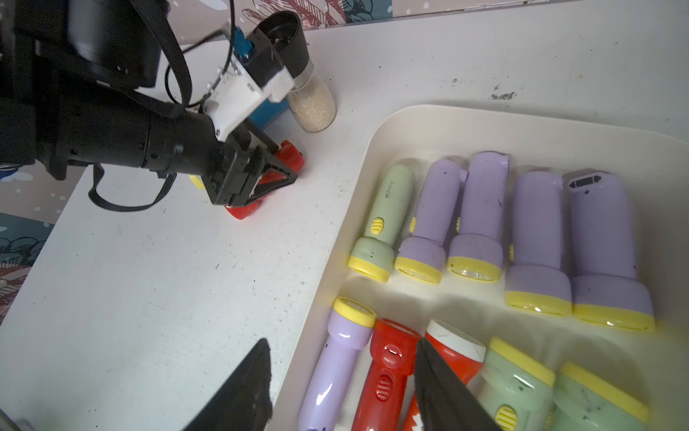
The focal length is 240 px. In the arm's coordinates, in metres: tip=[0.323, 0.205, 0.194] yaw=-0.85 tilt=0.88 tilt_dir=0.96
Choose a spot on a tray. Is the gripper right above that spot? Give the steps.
Tray: pixel (372, 149)
Spot straight below the gripper: (385, 332)
Error right in the picture ~ -0.001 m
Error up in the picture ~ 0.163 m
Picture right, in the arm's axes = (cos(yaw), sin(yaw)) = (cos(-0.85), sin(-0.85)) = (0.660, -0.751)
Picture up, in the arm's axes = (-sin(yaw), cos(yaw)) = (0.751, 0.660)
Move = error right * picture right + error up * picture up = -0.001 * (0.660, -0.751) + 0.163 * (0.751, 0.660) = (0.122, 0.108) m
Goal = tip + move = (0.323, 0.205) + (0.122, 0.108) = (0.445, 0.313) m
Length of the move = sqrt(0.122**2 + 0.108**2) = 0.163 m
Lined up (within 0.02 m)? 0.163 >= 0.02, so no
